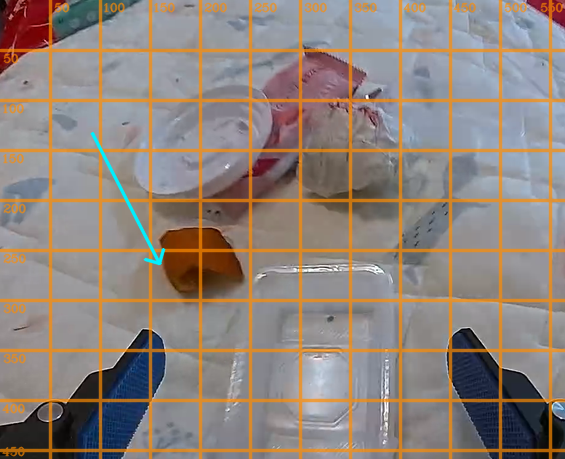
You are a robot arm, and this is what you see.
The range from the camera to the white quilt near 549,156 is eight inches.
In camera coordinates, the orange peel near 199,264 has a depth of seven inches.
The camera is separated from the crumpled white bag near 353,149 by seven inches.
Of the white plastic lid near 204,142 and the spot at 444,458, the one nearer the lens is the spot at 444,458.
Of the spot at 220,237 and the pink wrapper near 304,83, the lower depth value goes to the spot at 220,237.
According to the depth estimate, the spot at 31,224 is eight inches from the camera.
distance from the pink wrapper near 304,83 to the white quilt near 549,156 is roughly seven inches
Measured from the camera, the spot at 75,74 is thirteen inches away.
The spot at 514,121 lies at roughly nine inches from the camera.
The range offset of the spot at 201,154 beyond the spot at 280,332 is three inches.
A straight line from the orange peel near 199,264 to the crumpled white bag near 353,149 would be four inches long.
